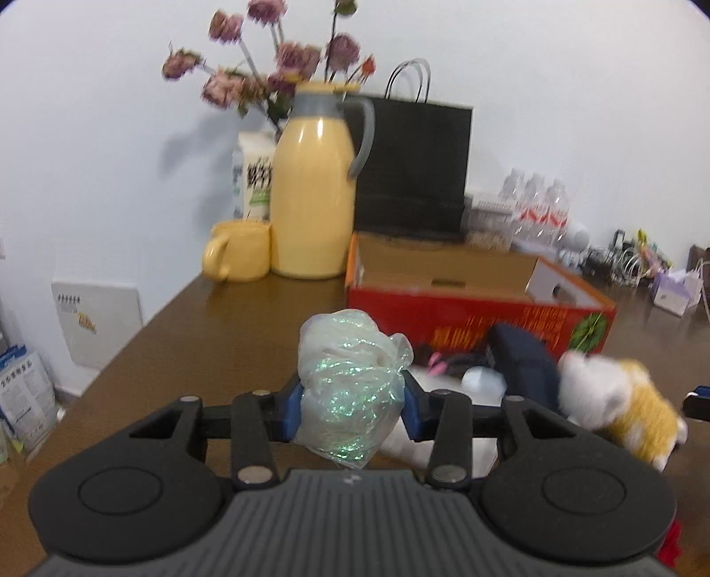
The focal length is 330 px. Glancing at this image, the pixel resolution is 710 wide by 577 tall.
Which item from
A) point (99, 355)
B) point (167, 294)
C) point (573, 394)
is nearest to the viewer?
point (573, 394)

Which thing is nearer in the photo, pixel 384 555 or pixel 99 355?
pixel 384 555

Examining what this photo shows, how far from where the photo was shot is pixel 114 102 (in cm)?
60.5

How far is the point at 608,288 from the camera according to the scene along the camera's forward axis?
632 mm

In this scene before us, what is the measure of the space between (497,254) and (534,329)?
0.23m

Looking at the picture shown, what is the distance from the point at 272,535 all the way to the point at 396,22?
0.85 metres

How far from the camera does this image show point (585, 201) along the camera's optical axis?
71.7cm

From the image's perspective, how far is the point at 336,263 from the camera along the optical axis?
527mm

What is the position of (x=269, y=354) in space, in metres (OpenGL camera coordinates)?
(-0.083, -0.057, -0.318)

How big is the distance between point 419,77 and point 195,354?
0.71 m

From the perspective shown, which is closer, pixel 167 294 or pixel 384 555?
pixel 384 555

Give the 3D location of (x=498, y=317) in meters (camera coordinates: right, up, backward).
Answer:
(0.146, -0.020, -0.311)

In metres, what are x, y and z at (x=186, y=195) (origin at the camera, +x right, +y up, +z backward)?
(-0.413, 0.250, -0.720)

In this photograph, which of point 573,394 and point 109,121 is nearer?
point 573,394

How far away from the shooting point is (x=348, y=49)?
0.45m

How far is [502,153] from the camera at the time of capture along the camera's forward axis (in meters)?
0.68

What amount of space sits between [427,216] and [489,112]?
1.065ft

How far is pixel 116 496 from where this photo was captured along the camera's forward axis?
0.139ft

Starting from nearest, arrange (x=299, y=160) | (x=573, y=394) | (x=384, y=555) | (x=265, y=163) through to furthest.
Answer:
(x=384, y=555), (x=573, y=394), (x=299, y=160), (x=265, y=163)

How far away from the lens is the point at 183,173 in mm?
699

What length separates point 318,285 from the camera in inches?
19.63

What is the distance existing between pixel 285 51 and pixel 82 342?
111.8 cm

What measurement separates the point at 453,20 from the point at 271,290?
0.74 m
